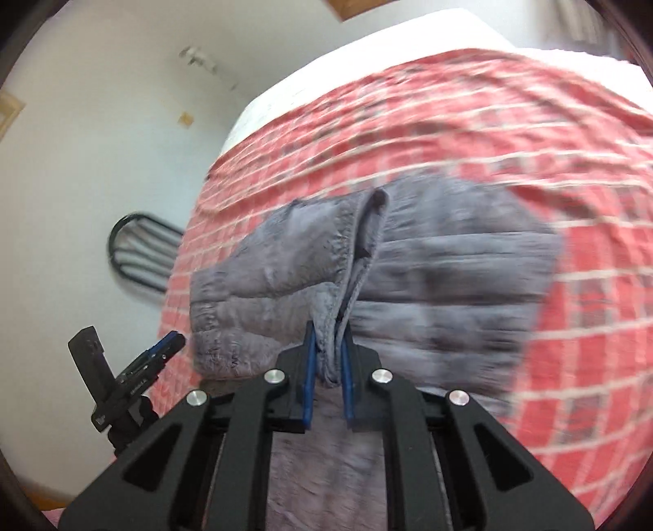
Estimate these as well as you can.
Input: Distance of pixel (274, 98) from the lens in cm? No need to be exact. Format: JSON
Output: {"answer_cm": 74}
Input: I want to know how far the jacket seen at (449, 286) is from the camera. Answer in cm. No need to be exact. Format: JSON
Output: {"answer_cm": 20}
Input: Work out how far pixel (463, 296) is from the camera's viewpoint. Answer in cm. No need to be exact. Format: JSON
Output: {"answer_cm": 19}
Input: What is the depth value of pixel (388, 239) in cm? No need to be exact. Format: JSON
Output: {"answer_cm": 25}
